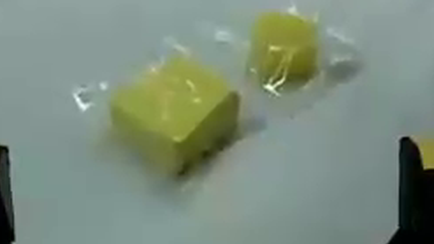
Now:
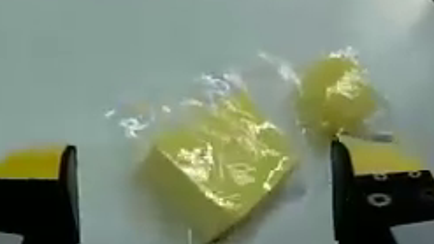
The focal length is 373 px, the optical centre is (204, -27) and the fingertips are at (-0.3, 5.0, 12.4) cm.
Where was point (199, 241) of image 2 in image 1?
[169, 174]
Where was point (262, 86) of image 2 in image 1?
[208, 50]
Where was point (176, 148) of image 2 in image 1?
[130, 103]
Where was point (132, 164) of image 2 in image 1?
[103, 131]
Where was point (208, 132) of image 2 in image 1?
[157, 86]
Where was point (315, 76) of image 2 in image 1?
[258, 30]
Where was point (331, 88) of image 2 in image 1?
[272, 34]
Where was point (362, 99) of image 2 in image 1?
[304, 34]
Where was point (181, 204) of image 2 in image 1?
[146, 148]
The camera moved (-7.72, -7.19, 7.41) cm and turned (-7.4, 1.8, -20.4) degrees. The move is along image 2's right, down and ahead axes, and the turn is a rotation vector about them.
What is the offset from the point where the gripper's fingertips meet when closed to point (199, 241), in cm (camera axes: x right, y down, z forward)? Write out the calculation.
Same point in image 1: (169, 174)
Lens distortion: too large to triangulate
Estimated depth ≈ 19.3 cm
Right of the camera ≈ -0.3 cm
Down from the camera ≈ 17.1 cm
Offset = (right, down, depth) − fingertips = (-0.3, 17.1, 19.3) − (-0.3, 5.0, 12.4) = (0.0, 12.1, 6.9) cm
Between the fingers? no
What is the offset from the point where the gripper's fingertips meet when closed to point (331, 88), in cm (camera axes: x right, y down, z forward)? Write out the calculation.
Same point in image 1: (272, 34)
Lens distortion: too large to triangulate
Estimated depth ≈ 31.0 cm
Right of the camera ≈ 11.4 cm
Down from the camera ≈ 10.4 cm
Offset = (right, down, depth) − fingertips = (11.4, 10.4, 31.0) − (-0.3, 5.0, 12.4) = (11.7, 5.4, 18.6) cm
Between the fingers? no
